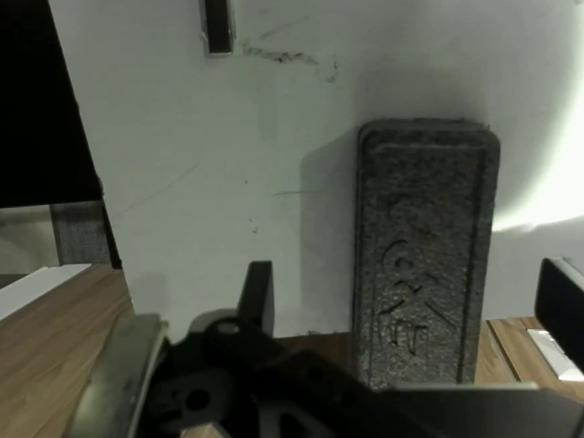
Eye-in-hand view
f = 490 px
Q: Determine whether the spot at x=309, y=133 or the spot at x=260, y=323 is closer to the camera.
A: the spot at x=260, y=323
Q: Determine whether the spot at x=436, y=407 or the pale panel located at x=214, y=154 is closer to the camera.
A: the spot at x=436, y=407
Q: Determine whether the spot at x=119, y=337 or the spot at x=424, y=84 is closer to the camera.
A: the spot at x=119, y=337
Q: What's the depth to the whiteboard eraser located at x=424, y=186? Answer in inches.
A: roughly 7.5 inches
